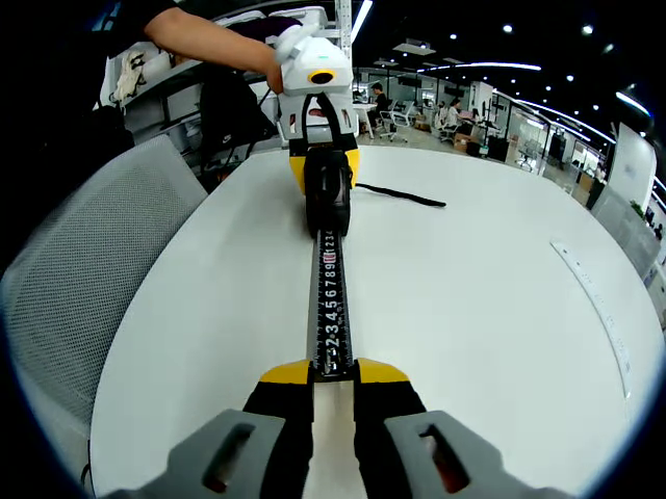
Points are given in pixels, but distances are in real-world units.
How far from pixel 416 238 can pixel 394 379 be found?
182 millimetres

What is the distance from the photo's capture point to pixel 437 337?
14.5 centimetres

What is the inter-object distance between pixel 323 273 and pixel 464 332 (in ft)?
0.40

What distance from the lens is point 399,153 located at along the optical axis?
19.90 inches

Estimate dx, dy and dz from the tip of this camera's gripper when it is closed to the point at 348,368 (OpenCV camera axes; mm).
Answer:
(2, 1, -12)

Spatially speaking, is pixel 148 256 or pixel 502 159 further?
pixel 502 159

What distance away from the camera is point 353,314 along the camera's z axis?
0.17 m

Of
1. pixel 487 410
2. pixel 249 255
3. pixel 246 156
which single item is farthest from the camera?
pixel 246 156

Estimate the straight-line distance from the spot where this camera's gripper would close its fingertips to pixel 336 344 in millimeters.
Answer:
11

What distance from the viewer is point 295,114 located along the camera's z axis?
216mm

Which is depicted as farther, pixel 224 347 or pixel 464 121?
pixel 464 121

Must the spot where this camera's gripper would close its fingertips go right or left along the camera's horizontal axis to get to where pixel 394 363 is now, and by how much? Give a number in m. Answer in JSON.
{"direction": "right", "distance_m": 0.035}

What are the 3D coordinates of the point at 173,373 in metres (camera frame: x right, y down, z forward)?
(-0.126, 0.090, 0.117)

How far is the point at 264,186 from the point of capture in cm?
35.4

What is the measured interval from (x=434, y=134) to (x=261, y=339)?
5.65 metres

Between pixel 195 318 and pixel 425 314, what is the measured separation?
7.62 inches

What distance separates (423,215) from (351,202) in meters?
0.10

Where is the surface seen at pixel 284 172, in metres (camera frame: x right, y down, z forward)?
(-0.104, -0.167, 0.403)

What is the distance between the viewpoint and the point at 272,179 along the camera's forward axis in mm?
377

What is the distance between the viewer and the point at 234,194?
33.8 centimetres

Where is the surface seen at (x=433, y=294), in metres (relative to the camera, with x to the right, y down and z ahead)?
(0.083, 0.033, 0.176)

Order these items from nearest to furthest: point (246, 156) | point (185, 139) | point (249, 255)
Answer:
point (249, 255), point (246, 156), point (185, 139)

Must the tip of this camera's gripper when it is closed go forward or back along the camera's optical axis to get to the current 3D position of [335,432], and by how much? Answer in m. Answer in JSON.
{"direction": "back", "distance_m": 0.027}

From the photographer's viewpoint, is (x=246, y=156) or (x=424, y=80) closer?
(x=246, y=156)

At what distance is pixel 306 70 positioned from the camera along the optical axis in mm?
163

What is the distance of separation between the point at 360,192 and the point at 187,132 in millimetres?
1322

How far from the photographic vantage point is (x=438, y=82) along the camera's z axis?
155.21 inches
